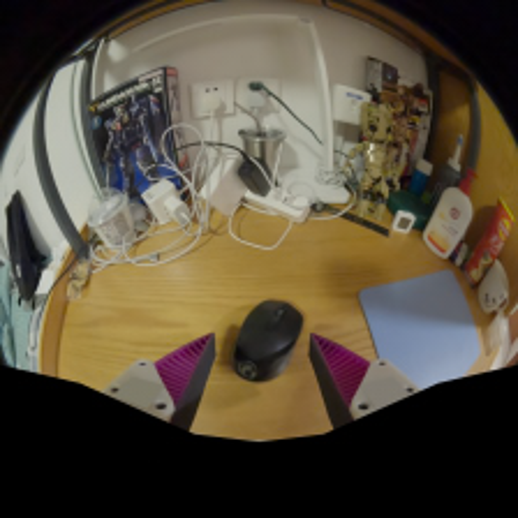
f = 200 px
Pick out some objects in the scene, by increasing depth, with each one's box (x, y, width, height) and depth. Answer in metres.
- black computer mouse: [234, 301, 69, 81], 0.183 m
- white power adapter: [201, 92, 23, 21], 0.305 m
- gold robot figurine: [345, 102, 62, 118], 0.308 m
- white power adapter: [247, 90, 19, 19], 0.310 m
- metal cup: [238, 130, 49, 41], 0.320 m
- white power strip: [245, 190, 65, 32], 0.321 m
- white power adapter: [141, 178, 49, 46], 0.332 m
- white cable: [317, 169, 28, 18], 0.393 m

